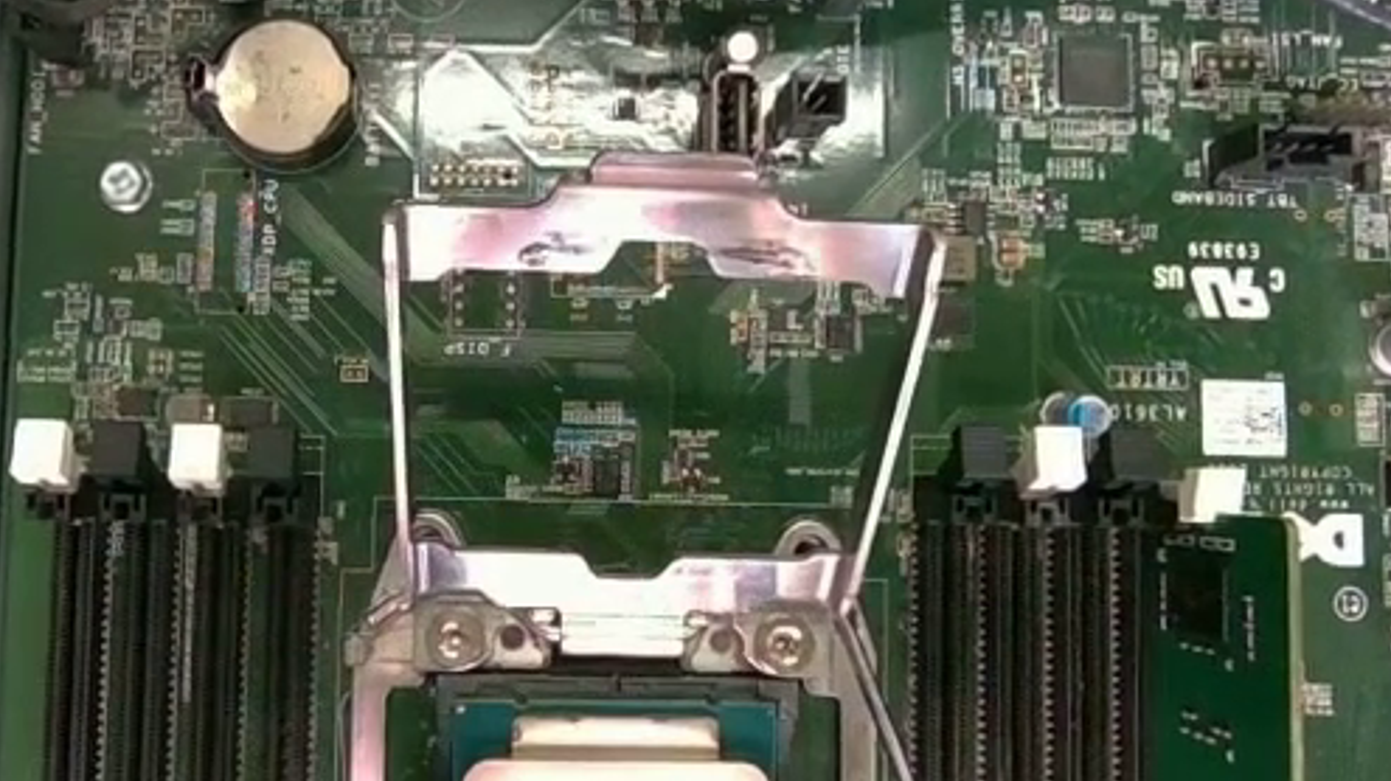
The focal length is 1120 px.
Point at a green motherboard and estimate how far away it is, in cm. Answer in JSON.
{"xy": [1159, 285], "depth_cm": 16.8}
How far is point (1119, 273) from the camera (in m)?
0.168
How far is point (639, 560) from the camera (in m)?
0.163
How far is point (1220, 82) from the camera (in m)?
0.170
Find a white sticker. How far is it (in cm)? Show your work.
Pixel: (1240, 411)
Opposite edges: (1201, 418), (1285, 418)
Apparent span = 1285 - 1201 = 84 px
Real span ≈ 1.3 cm
Distance = focal length × real span / apparent span = 1120 × 1.3 / 84 = 17.3 cm
